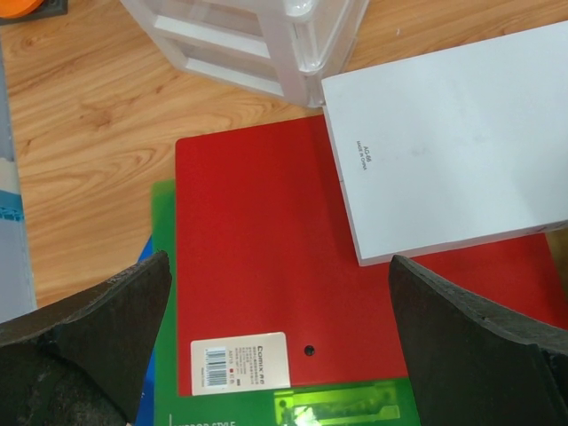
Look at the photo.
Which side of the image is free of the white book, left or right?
left
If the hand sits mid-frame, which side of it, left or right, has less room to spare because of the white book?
right
